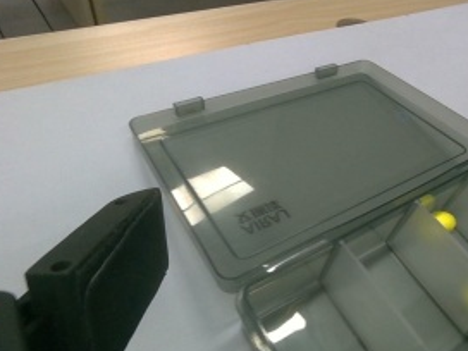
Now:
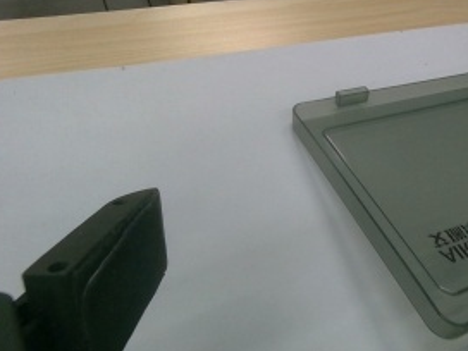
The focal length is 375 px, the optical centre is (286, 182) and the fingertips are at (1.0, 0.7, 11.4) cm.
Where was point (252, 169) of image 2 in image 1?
[91, 179]
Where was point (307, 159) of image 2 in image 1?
[143, 165]
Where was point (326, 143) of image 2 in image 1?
[161, 150]
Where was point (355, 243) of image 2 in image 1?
[174, 230]
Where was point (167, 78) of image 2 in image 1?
[12, 105]
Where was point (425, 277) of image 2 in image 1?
[222, 248]
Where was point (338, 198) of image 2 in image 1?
[167, 194]
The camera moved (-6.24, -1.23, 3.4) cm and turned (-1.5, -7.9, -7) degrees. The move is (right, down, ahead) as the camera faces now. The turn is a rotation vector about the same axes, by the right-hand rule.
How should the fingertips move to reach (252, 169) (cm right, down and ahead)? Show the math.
Match in image 1: (91, 179)
Lens distortion: small
Corrected for the turn = (91, 179) rotated by (1.5, 7.9, 7) degrees = (155, 150)
Disparity in x = 155 - 252 = -97 px
Pixels from centre = 155 - 286 = -131 px
Depth = (focal length · move right - pixels from centre · move ahead) / disparity = (375 · (-6.24) - (-131) · 3.4) / (-97) = (-2340 - (-445.4)) / (-97) = -1894.6 / (-97) = 19.5 cm
Right of the camera = (x - centre x) · depth / focal length = (252 - 286) · 19.5 / 375 = -1.8 cm
Down from the camera = (y - centre y) · depth / focal length = (169 - 182) · 19.5 / 375 = -0.7 cm
From the fingertips = (right, down, depth) - fingertips = (-1.8, -0.7, 19.5) - (1.0, 0.7, 11.4) = (-2.8, -1.4, 8.1) cm
Between the fingers? no
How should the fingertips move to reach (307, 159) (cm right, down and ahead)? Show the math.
Match in image 1: (143, 165)
Lens distortion: small
Corrected for the turn = (143, 165) rotated by (1.5, 7.9, 7) degrees = (203, 142)
Disparity in x = 203 - 307 = -104 px
Pixels from centre = 203 - 286 = -83 px
Depth = (focal length · move right - pixels from centre · move ahead) / disparity = (375 · (-6.24) - (-83) · 3.4) / (-104) = (-2340 - (-282.2)) / (-104) = -2057.8 / (-104) = 19.8 cm
Right of the camera = (x - centre x) · depth / focal length = (307 - 286) · 19.8 / 375 = 1.1 cm
Down from the camera = (y - centre y) · depth / focal length = (159 - 182) · 19.8 / 375 = -1.2 cm
From the fingertips = (right, down, depth) - fingertips = (1.1, -1.2, 19.8) - (1.0, 0.7, 11.4) = (0.1, -1.9, 8.4) cm
Between the fingers? no
